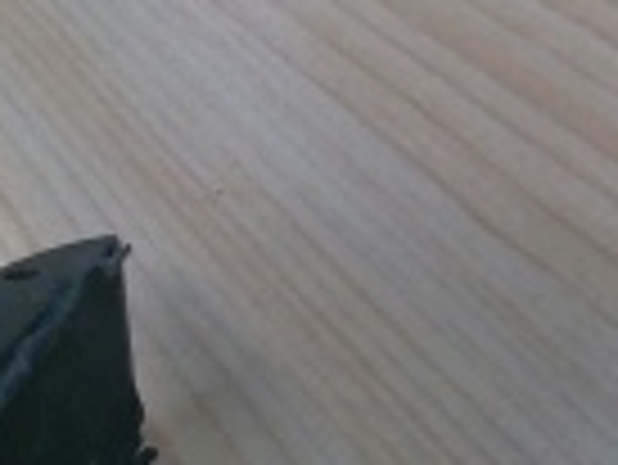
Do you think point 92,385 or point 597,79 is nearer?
point 92,385

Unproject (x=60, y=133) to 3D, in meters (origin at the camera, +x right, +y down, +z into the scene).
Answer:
(-0.030, -0.012, 0.125)

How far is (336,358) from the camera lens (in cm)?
10.7

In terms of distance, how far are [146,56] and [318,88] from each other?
2.3cm

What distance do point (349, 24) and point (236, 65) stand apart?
16mm

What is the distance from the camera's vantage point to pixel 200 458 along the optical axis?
0.339 feet

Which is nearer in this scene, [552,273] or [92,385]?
[92,385]

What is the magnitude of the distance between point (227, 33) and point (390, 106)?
0.96 inches

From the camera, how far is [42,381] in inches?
2.70

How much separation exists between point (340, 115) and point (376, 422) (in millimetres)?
39

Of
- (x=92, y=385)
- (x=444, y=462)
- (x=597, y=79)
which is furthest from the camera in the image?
(x=597, y=79)

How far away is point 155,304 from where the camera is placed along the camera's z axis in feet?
0.369

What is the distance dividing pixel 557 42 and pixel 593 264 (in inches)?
1.26

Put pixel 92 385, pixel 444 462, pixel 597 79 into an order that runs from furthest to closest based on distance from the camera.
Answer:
pixel 597 79 → pixel 444 462 → pixel 92 385

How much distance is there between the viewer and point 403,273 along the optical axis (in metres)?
0.111

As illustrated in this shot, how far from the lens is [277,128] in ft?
0.399

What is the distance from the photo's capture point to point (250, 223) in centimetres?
11.6

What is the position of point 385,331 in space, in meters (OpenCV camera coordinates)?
(0.009, 0.011, 0.108)

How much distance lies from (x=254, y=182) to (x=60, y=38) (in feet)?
0.115

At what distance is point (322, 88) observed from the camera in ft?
0.407

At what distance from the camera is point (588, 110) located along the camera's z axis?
0.388 feet

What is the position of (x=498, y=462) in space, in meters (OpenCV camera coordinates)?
(0.020, 0.024, 0.099)

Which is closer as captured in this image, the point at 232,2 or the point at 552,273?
the point at 552,273
